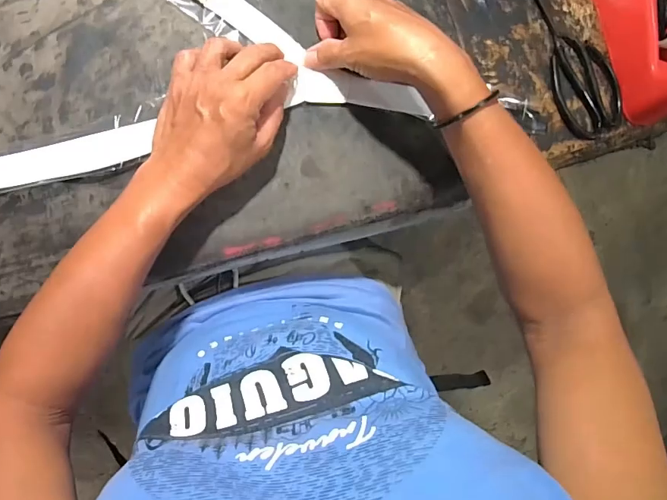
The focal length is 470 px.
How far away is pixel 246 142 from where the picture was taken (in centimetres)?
33.9

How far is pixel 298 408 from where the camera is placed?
12.05 inches

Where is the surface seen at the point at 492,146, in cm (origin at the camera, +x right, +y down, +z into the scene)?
(11.2, -6.8, 30.6)

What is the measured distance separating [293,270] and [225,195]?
4.93 inches

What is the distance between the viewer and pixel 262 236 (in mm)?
391

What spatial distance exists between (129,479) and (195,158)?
228mm

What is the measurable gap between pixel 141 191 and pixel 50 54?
17.6 cm

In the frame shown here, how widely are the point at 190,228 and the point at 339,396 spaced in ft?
0.612

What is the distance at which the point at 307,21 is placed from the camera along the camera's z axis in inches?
15.56

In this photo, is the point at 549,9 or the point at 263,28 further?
the point at 549,9

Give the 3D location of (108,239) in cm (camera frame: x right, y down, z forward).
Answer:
(-15.9, -0.5, 30.5)

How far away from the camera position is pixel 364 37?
324 mm

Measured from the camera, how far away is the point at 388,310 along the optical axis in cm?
47.8

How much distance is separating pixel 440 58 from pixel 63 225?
334mm

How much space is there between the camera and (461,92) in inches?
11.99

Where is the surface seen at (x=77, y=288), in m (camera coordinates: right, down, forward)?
(-0.172, 0.029, 0.283)

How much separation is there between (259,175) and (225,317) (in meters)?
0.132

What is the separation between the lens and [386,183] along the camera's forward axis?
1.352 ft

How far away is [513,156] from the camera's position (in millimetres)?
300
